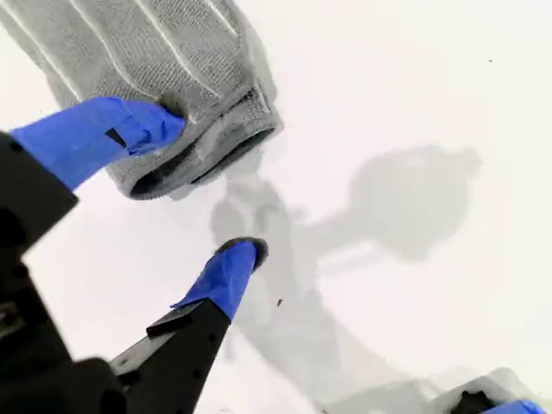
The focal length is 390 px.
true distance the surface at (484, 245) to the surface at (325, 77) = 0.10 m
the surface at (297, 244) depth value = 0.20 m
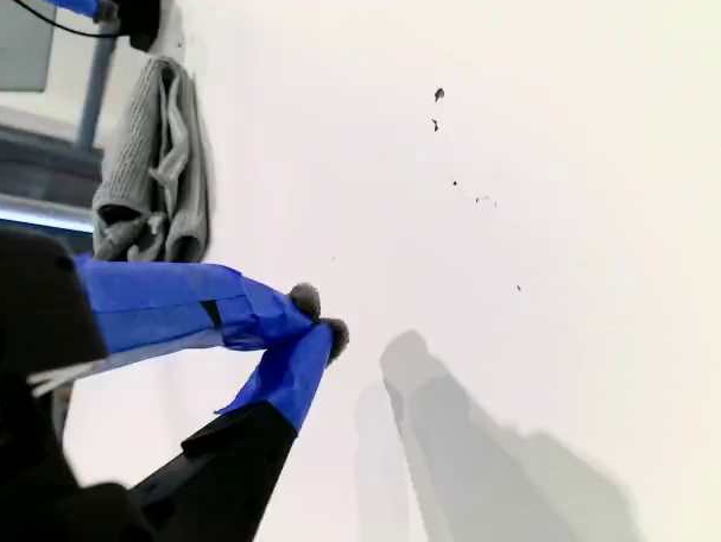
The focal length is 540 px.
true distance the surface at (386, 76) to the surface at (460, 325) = 0.09 m
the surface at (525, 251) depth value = 0.12 m
